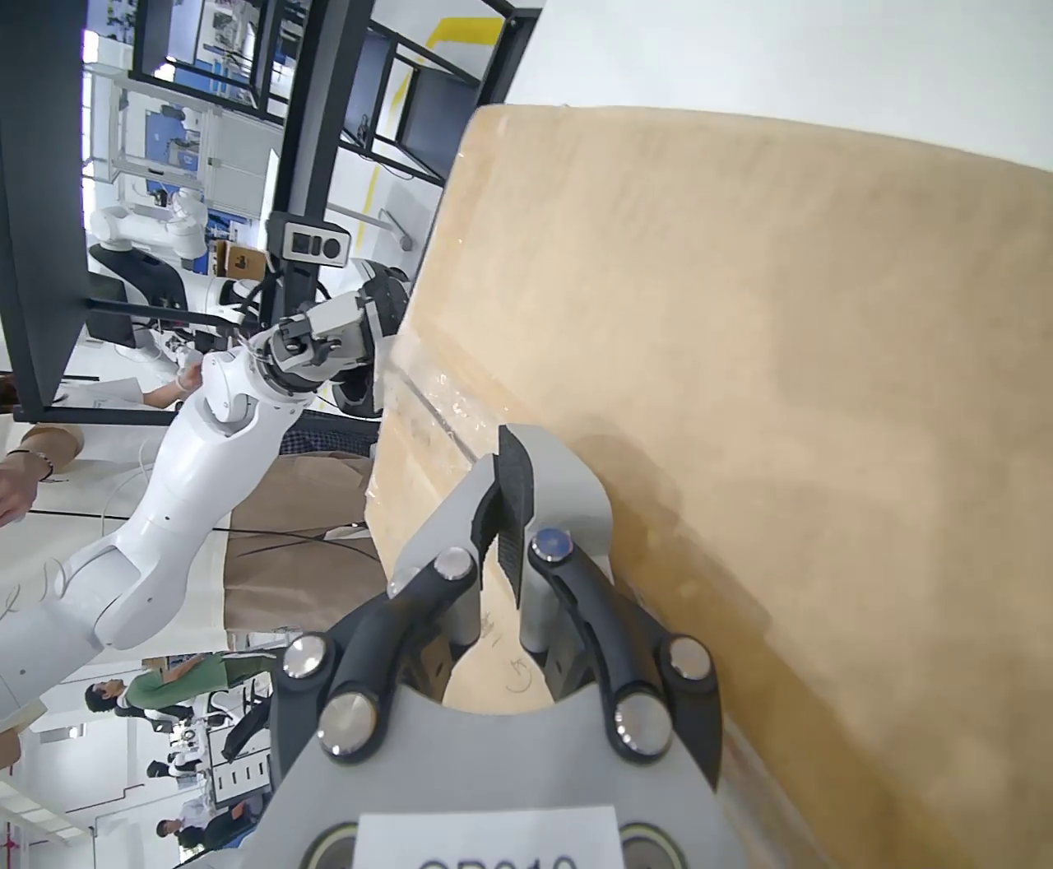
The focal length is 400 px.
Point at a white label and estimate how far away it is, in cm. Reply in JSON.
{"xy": [554, 837], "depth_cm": 4.9}
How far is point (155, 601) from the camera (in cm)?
45.6
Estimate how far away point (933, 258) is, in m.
0.069
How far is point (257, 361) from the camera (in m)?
0.367
